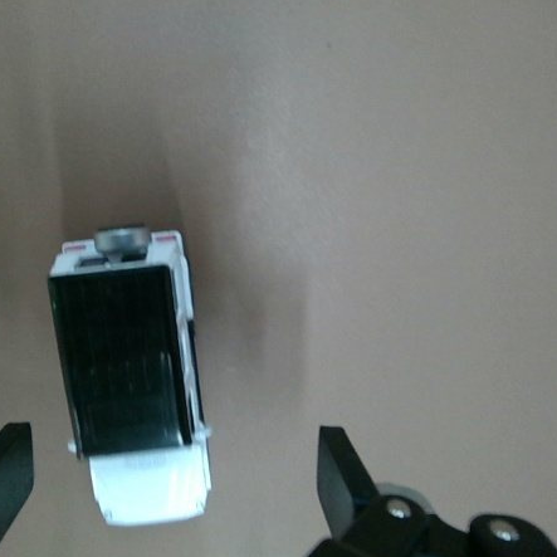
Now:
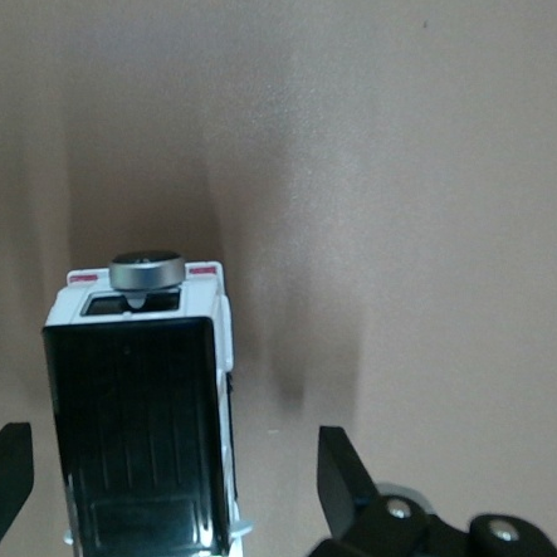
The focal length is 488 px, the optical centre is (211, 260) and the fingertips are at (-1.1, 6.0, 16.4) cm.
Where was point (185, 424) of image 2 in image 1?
[153, 345]
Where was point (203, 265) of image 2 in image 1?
[165, 235]
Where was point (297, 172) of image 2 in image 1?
[238, 161]
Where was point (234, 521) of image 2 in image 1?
[198, 426]
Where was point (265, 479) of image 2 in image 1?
[228, 409]
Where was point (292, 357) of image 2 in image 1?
[244, 311]
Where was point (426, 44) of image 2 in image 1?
[331, 61]
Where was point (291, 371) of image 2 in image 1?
[244, 322]
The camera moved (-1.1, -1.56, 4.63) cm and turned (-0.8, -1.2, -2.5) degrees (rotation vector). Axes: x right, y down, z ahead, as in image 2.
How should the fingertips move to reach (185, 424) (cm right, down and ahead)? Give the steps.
Same point in image 1: (153, 345)
Lens distortion: small
Corrected for the turn = (153, 345) rotated by (0.8, 1.2, 2.5) degrees = (160, 335)
Shift in y = 335 - 424 = -89 px
Pixels from centre = 335 - 260 = 75 px
Depth = (focal length * move down - pixels from centre * move ahead) / shift = (488 * (-1.56) - 75 * 4.63) / (-89) = (-761.28 - 347.25) / (-89) = -1108.53 / (-89) = 12.5 cm
Right of the camera = (x - centre x) * depth / focal length = (185 - 211) * 12.5 / 488 = -0.7 cm
Down from the camera = (y - centre y) * depth / focal length = (424 - 260) * 12.5 / 488 = 4.2 cm
Offset = (right, down, depth) - fingertips = (-0.7, 4.2, 12.5) - (-1.1, 6.0, 16.4) = (0.4, -1.8, -3.9) cm
Between the fingers? no
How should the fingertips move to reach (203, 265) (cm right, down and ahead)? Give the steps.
Same point in image 1: (165, 235)
Lens distortion: small
Corrected for the turn = (165, 235) rotated by (0.8, 1.2, 2.5) degrees = (177, 226)
Shift in y = 226 - 265 = -39 px
Pixels from centre = 226 - 260 = -34 px
Depth = (focal length * move down - pixels from centre * move ahead) / shift = (488 * (-1.56) - (-34) * 4.63) / (-39) = (-761.28 - (-157.42)) / (-39) = -603.86 / (-39) = 15.5 cm
Right of the camera = (x - centre x) * depth / focal length = (203 - 211) * 15.5 / 488 = -0.3 cm
Down from the camera = (y - centre y) * depth / focal length = (265 - 260) * 15.5 / 488 = 0.2 cm
Offset = (right, down, depth) - fingertips = (-0.3, 0.2, 15.5) - (-1.1, 6.0, 16.4) = (0.8, -5.8, -0.9) cm
Between the fingers? no
